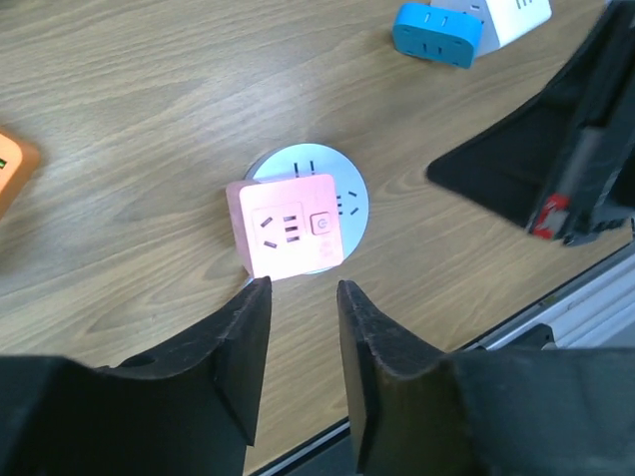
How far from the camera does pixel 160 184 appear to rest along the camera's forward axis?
28.5 centimetres

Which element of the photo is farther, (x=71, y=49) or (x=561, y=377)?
(x=71, y=49)

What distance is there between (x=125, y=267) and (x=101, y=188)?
0.194ft

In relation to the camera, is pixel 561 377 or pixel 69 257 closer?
pixel 561 377

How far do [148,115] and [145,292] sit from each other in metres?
0.129

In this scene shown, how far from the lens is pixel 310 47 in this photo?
0.309 meters

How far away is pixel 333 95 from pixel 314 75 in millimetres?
22

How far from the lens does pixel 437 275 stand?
1.264 feet

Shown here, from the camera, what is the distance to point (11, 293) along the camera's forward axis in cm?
26.2

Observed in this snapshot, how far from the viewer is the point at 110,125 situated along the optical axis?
10.58 inches

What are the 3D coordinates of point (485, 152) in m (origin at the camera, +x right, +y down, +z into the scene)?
(0.090, -0.046, 0.207)

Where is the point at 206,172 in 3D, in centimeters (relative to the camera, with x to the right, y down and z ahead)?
(-8.4, -5.0, 29.5)

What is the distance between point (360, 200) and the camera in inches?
12.35

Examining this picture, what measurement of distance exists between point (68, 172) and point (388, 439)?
0.923 ft

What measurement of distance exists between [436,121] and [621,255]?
1.061ft

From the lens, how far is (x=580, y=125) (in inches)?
6.25

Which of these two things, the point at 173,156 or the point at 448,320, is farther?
the point at 448,320

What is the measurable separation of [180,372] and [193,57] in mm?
275

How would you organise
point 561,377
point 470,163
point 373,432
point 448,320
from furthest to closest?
point 448,320 → point 470,163 → point 373,432 → point 561,377

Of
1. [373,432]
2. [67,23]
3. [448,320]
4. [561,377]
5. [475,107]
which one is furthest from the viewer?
[448,320]

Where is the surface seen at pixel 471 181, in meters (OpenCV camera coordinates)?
(0.084, -0.031, 0.212)

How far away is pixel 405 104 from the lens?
34.6cm

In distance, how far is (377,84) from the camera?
334mm
